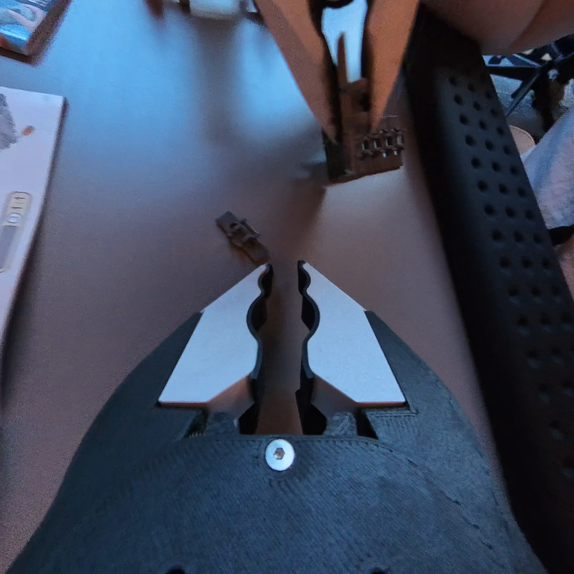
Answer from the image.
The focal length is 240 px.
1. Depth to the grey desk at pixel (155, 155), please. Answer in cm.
The depth is 15.6 centimeters.
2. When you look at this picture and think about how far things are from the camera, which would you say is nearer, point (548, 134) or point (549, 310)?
Point (549, 310) is in front.
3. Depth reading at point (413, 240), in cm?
Looks like 19.1 centimeters.
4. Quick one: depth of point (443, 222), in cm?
I'd estimate 19.6 centimeters.
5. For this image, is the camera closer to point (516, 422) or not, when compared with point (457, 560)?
no
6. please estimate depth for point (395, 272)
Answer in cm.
17.9 centimeters from the camera.
